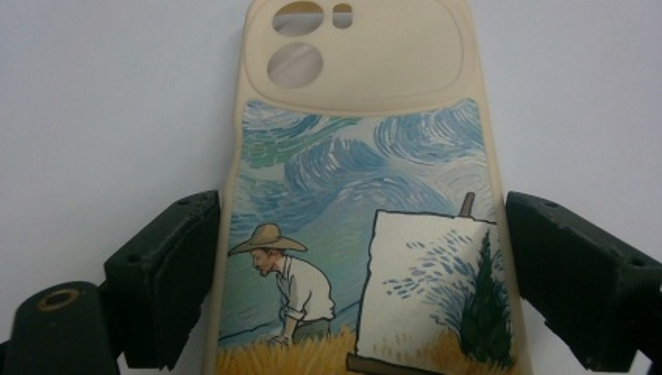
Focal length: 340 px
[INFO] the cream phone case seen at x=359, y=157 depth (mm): 90
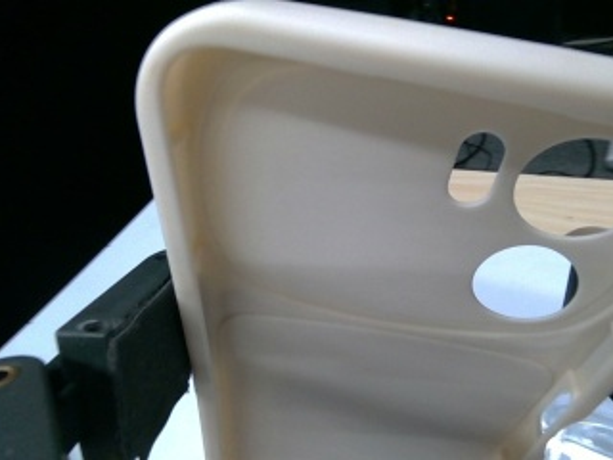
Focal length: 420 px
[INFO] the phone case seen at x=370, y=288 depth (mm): 74
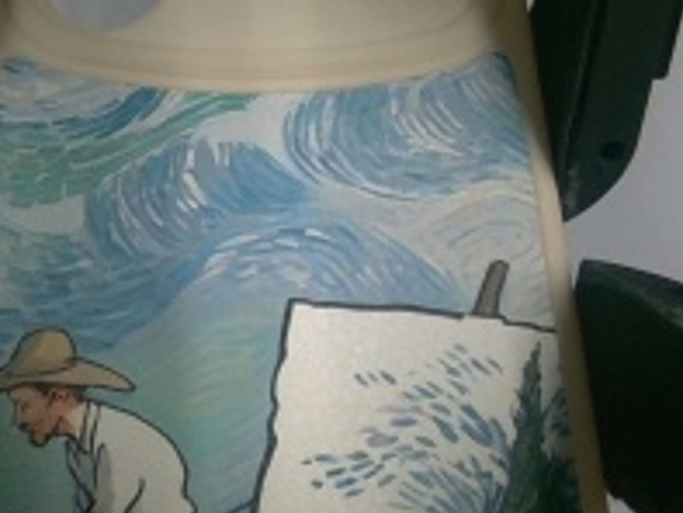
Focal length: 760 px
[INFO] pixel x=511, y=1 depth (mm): 104
